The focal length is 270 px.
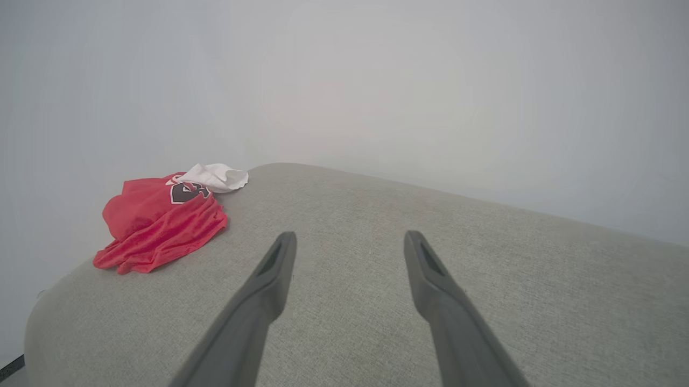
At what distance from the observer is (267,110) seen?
78.1 centimetres

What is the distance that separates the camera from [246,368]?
65 millimetres

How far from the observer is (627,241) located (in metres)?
0.290

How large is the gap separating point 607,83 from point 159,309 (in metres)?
0.641

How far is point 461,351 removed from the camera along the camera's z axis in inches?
2.44

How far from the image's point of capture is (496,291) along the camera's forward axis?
0.798 feet

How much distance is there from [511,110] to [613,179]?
0.611ft

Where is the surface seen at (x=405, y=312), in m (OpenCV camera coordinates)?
(0.054, 0.108, 0.237)

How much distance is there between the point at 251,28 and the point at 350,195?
539 mm

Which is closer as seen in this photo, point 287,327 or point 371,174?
point 287,327

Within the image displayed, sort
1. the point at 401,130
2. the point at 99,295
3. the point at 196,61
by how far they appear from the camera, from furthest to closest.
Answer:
the point at 196,61 > the point at 401,130 > the point at 99,295

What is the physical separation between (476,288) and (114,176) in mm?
964

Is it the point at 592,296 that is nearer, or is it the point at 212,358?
the point at 212,358

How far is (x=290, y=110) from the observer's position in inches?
28.60

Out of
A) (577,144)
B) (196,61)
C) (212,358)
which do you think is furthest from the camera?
(196,61)

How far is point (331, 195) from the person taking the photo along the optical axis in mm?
438

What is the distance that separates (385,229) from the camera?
34.1 centimetres

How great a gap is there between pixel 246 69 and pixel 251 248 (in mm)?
605

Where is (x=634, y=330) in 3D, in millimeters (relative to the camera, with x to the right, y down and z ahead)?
(231, 110, 198)

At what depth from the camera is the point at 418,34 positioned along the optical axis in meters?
0.456

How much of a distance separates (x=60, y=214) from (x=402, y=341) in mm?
940

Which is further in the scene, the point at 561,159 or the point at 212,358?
the point at 561,159

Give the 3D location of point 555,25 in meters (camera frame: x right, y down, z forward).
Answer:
(0.292, -0.231, 0.355)
